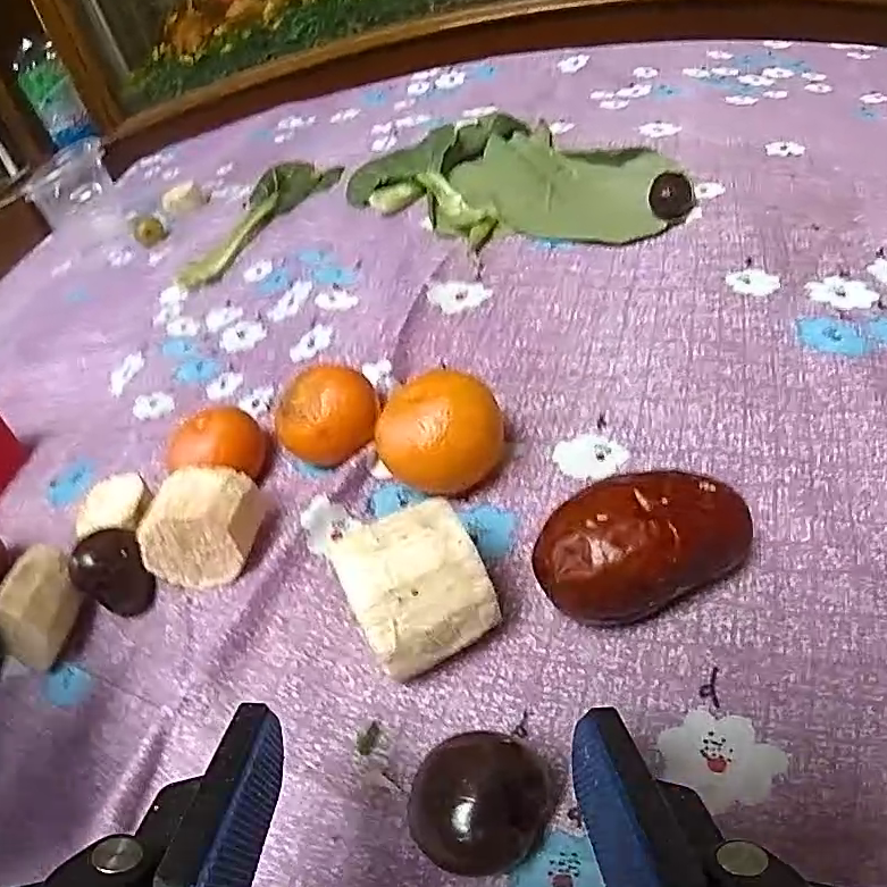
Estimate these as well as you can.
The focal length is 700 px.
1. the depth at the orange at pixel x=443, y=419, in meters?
approximately 0.182 meters
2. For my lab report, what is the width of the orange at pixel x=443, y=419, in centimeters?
approximately 3.4 centimeters
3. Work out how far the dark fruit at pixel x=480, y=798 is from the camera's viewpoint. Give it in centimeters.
approximately 12.0 centimeters
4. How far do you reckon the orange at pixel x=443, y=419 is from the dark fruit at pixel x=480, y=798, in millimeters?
approximately 100 millimeters
